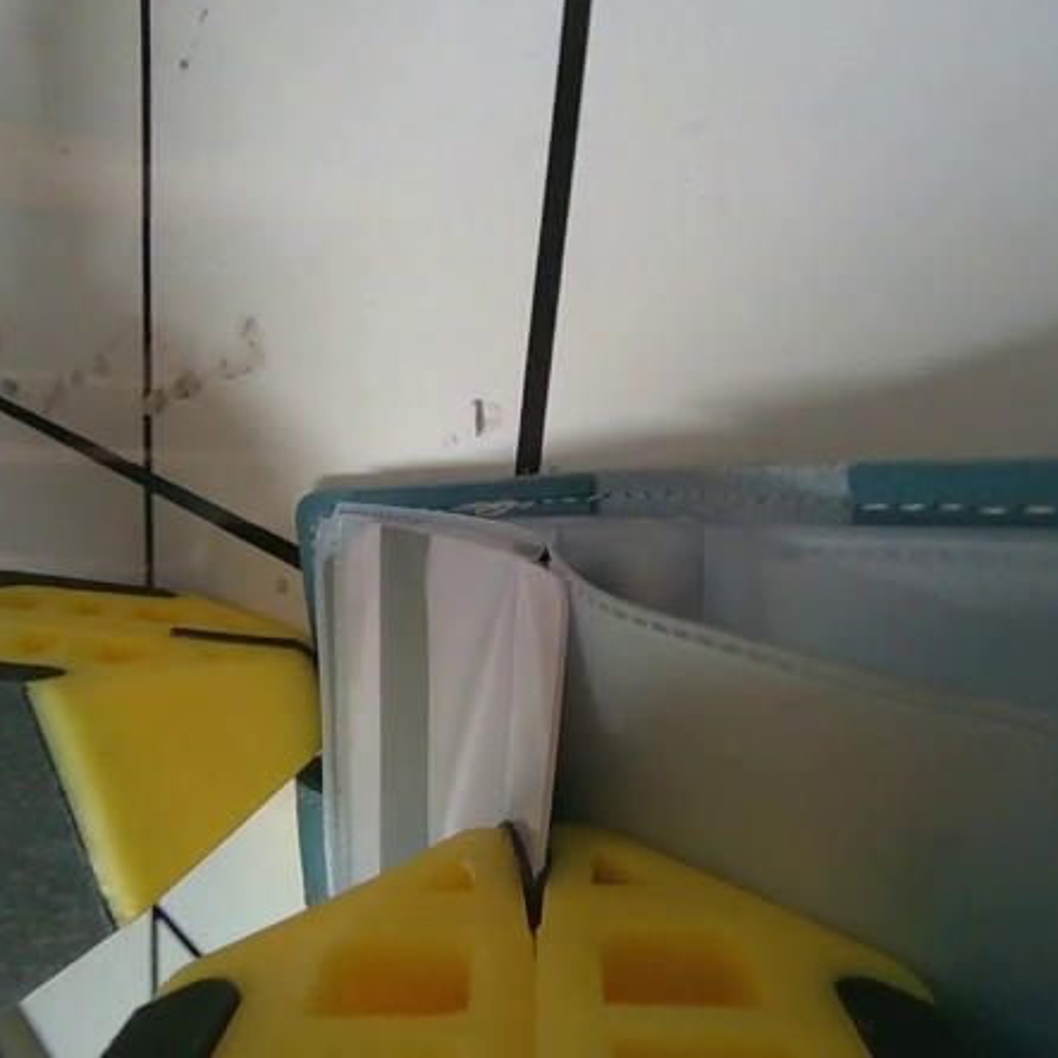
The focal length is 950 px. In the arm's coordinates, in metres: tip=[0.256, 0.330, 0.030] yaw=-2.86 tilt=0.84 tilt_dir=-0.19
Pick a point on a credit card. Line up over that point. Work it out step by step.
Credit card: at (459, 677)
Spot straight below the gripper: (653, 819)
Offset right in the image ≈ -0.018 m
Offset up in the image ≈ 0.016 m
Image right, in the arm's axes = (cos(yaw), sin(yaw)) = (cos(-2.86), sin(-2.86)) = (-0.961, -0.278)
Image up, in the arm's axes = (-sin(yaw), cos(yaw)) = (0.278, -0.961)
Move = offset right * image right + offset up * image up = -0.018 * (-0.961, -0.278) + 0.016 * (0.278, -0.961) = (0.022, -0.010) m
Target = tip + move = (0.256, 0.330) + (0.022, -0.010) = (0.278, 0.320) m
Distance to move = sqrt(0.022^2 + (-0.010)^2) = 0.024 m
Already lined up (within 0.02 m)? 0.024 >= 0.02, so no
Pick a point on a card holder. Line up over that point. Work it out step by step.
Card holder: at (944, 703)
Spot straight below the gripper: (653, 819)
Offset right in the image ≈ 0.035 m
Offset up in the image ≈ 0.023 m
Image right, in the arm's axes = (cos(yaw), sin(yaw)) = (cos(-2.86), sin(-2.86)) = (-0.961, -0.278)
Image up, in the arm's axes = (-sin(yaw), cos(yaw)) = (0.278, -0.961)
Move = offset right * image right + offset up * image up = 0.035 * (-0.961, -0.278) + 0.023 * (0.278, -0.961) = (-0.027, -0.032) m
Target = tip + move = (0.256, 0.330) + (-0.027, -0.032) = (0.229, 0.298) m
Distance to move = sqrt((-0.027)^2 + (-0.032)^2) = 0.042 m
Already lined up (within 0.02 m)? 0.042 >= 0.02, so no
